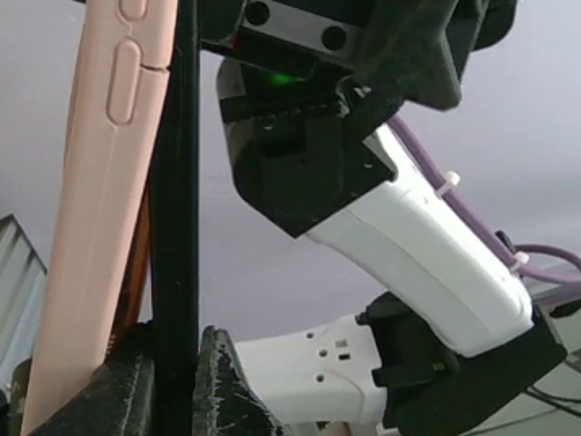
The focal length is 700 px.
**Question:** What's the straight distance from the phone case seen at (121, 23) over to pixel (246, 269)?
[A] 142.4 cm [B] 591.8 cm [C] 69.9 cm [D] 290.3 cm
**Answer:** C

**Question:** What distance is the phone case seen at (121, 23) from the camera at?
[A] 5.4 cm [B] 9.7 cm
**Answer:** B

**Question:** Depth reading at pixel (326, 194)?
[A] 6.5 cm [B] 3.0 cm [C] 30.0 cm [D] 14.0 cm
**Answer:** C

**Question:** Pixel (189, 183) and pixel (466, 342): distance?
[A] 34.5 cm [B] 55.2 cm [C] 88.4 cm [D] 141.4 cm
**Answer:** A

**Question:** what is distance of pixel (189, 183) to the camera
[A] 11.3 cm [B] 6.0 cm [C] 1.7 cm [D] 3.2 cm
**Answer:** A

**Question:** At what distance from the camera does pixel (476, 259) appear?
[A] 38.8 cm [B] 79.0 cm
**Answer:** A

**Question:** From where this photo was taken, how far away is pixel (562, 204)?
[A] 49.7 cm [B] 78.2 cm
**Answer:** B

